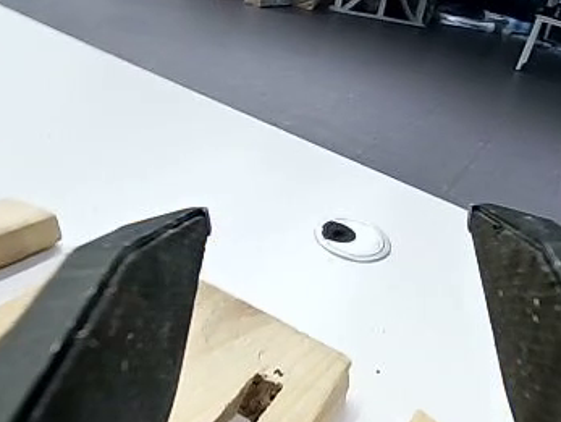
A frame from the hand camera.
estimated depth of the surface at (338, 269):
331 mm
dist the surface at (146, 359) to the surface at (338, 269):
262 mm
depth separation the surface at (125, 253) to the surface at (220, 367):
139 mm
